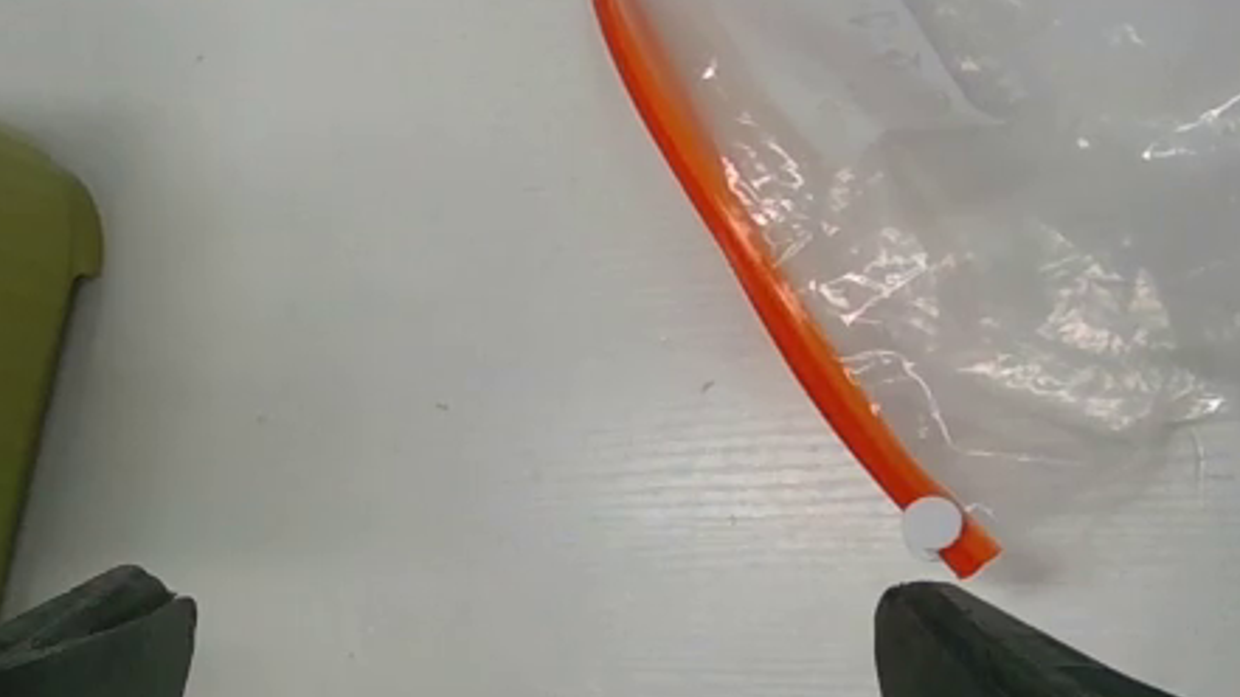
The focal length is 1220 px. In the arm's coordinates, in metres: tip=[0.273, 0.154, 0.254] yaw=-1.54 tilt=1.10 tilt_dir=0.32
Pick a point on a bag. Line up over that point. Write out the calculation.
Bag: pixel (1182, 94)
Going straight down, the gripper lands at: (950, 625)
Error right in the picture: about 0.073 m
Error up in the picture: about 0.154 m
Picture right, in the arm's axes = (cos(yaw), sin(yaw)) = (cos(-1.54), sin(-1.54)) = (0.031, -1.000)
Picture up, in the arm's axes = (-sin(yaw), cos(yaw)) = (1.000, 0.031)
Move = error right * picture right + error up * picture up = 0.073 * (0.031, -1.000) + 0.154 * (1.000, 0.031) = (0.156, -0.068) m
New position = tip + move = (0.273, 0.154) + (0.156, -0.068) = (0.429, 0.086) m
Length of the move = sqrt(0.156^2 + (-0.068)^2) = 0.170 m
Lined up before moving (within 0.02 m)? 0.170 >= 0.02, so no
